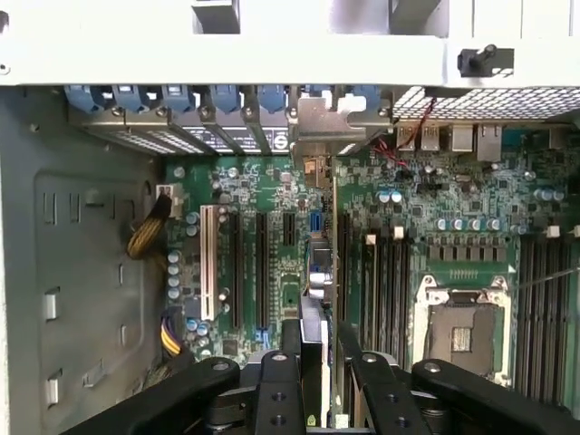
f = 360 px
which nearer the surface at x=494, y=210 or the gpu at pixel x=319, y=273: gpu at pixel x=319, y=273
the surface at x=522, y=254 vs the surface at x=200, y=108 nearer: surface at x=200, y=108
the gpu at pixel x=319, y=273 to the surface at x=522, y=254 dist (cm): 21.0
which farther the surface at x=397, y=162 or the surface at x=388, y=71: surface at x=397, y=162
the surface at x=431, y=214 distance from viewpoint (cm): 27.3
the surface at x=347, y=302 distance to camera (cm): 27.6
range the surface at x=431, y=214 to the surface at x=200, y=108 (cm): 19.2
